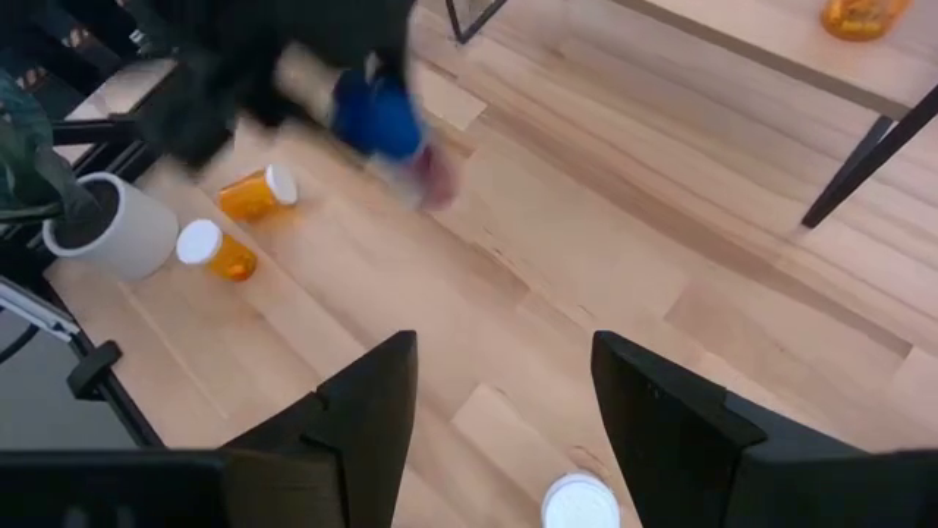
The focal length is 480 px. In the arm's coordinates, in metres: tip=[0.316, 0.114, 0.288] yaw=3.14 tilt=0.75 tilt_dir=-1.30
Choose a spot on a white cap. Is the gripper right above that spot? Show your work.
White cap: at (581, 503)
Going straight down, the gripper lands at: (567, 416)
Gap right in the picture ~ 0.008 m
Gap up in the picture ~ -0.054 m
Picture right, in the arm's axes = (cos(yaw), sin(yaw)) = (cos(3.14), sin(3.14)) = (-1.000, 0.002)
Picture up, in the arm's axes = (-sin(yaw), cos(yaw)) = (-0.002, -1.000)
Move = gap right * picture right + gap up * picture up = 0.008 * (-1.000, 0.002) + (-0.054) * (-0.002, -1.000) = (-0.008, 0.054) m
New position = tip + move = (0.316, 0.114) + (-0.008, 0.054) = (0.308, 0.168) m
Distance to move = sqrt((-0.008)**2 + 0.054**2) = 0.055 m
Lined up (within 0.02 m)? 0.055 >= 0.02, so no
